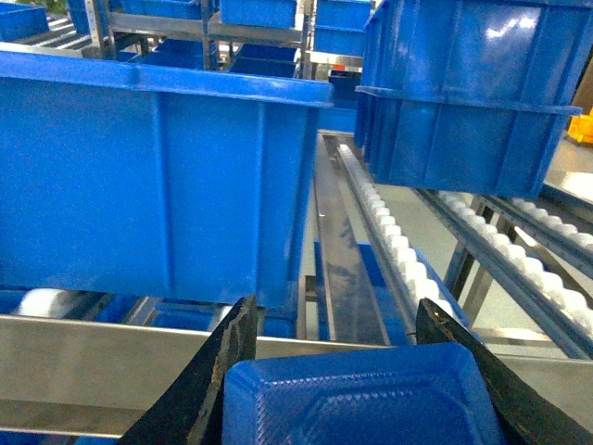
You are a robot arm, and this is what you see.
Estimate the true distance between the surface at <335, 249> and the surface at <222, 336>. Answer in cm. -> 28.8
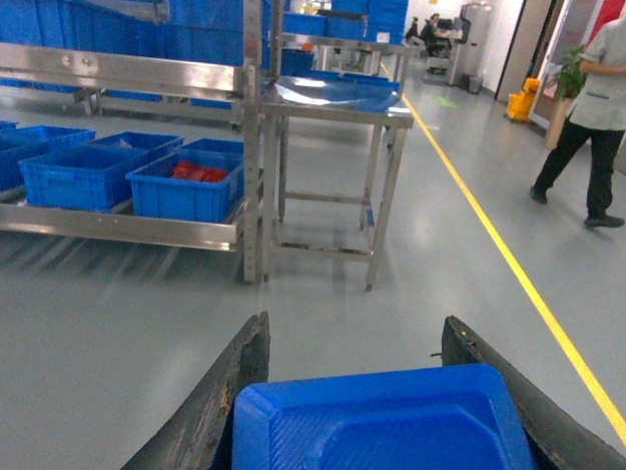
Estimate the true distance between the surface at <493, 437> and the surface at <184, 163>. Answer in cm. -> 195.9
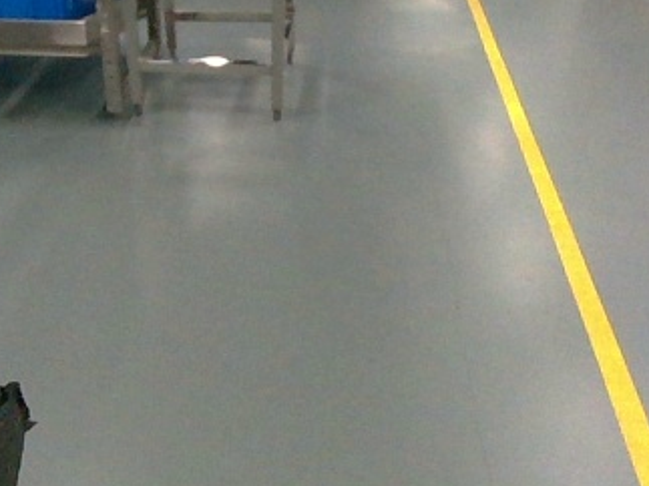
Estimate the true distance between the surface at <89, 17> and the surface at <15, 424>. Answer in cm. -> 250.4
